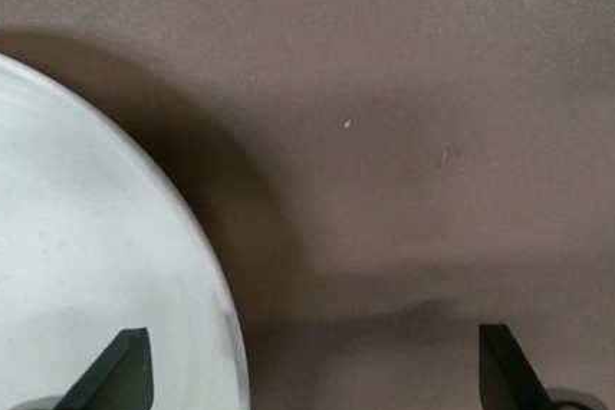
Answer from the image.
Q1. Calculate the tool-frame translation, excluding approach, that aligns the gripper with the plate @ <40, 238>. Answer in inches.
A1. It's 3.5 in left and 1.0 in up.

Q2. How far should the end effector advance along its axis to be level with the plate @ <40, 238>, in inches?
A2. The plate @ <40, 238>: 0.7 in.

